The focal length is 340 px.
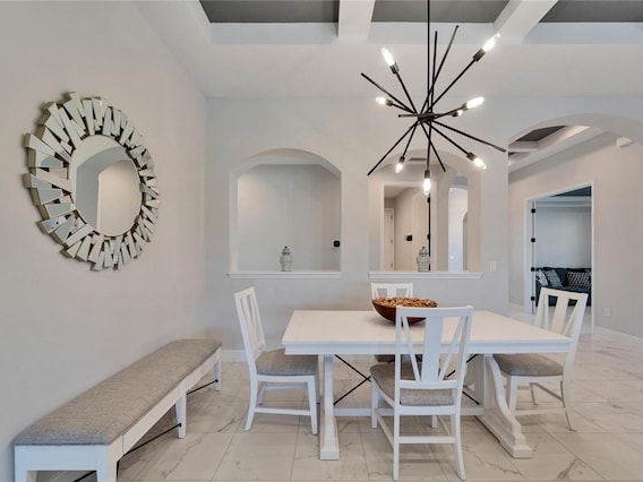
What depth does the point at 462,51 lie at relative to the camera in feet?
9.29

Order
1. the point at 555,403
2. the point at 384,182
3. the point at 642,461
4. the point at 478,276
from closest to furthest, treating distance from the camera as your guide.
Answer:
the point at 642,461, the point at 555,403, the point at 478,276, the point at 384,182

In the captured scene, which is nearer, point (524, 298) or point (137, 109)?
point (137, 109)

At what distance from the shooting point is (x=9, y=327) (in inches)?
55.6

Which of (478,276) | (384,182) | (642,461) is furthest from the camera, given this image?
(384,182)

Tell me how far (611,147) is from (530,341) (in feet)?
13.8

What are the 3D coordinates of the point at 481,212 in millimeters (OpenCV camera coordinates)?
(1746, -315, 3652)

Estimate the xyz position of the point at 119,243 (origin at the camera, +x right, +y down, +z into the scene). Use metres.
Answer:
(-1.24, 0.02, 2.13)

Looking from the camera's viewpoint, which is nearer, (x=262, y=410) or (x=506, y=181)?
(x=262, y=410)

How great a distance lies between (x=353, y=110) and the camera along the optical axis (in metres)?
3.69

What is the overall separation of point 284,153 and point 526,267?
16.2 ft

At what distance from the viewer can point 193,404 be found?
106 inches

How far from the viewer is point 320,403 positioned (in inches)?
99.8

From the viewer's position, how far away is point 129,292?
2.26 meters

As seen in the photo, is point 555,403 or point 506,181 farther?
point 506,181

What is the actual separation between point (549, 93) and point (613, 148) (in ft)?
6.08

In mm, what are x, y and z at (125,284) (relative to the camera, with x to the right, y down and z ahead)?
(-1256, 279, 2218)

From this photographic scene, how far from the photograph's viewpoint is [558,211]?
7.88 m

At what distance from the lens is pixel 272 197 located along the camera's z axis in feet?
18.3

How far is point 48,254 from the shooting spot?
5.30 ft

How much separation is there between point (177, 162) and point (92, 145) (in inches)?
45.3

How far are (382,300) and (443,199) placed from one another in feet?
11.7

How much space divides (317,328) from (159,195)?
63.8 inches
